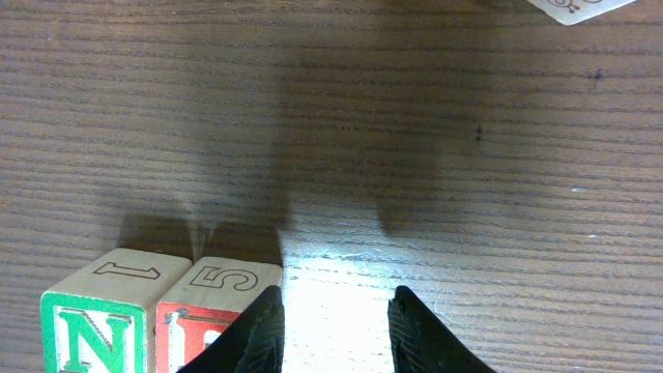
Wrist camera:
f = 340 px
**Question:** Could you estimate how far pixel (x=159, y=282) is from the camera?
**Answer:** roughly 10.3 centimeters

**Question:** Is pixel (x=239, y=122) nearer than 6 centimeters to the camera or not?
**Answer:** no

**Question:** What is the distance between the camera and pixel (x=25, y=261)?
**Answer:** roughly 12.3 centimeters

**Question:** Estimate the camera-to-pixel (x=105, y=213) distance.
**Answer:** roughly 11.8 centimeters

